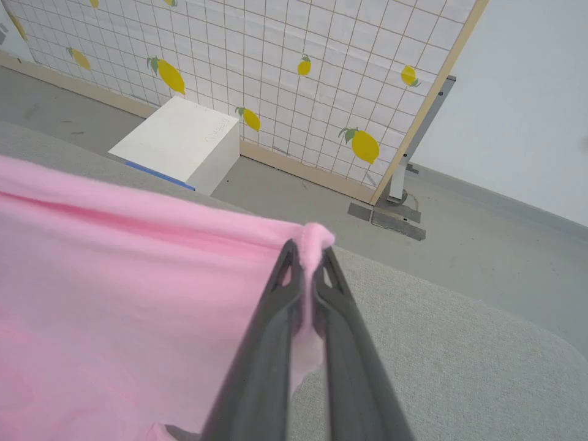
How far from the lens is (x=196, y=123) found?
85.3cm

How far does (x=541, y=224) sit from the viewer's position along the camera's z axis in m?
0.987

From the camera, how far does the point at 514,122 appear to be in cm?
79.1

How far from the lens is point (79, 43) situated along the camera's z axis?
876 millimetres

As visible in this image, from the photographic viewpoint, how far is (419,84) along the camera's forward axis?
638 mm

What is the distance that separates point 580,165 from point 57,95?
5.501ft

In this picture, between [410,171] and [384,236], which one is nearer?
[384,236]

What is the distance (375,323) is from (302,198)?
24.14 inches

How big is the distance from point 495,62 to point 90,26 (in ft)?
3.512

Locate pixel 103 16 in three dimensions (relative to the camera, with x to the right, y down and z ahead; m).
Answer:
(-0.505, -0.542, 0.779)

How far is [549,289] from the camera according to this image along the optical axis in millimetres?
855

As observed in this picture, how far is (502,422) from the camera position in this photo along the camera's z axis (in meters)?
0.317

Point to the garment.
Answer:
(57, 275)

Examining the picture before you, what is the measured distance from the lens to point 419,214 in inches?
37.59

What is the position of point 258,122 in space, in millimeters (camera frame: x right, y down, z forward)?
(-102, -281, 869)

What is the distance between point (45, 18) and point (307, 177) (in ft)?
2.965

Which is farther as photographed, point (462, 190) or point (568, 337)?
point (462, 190)
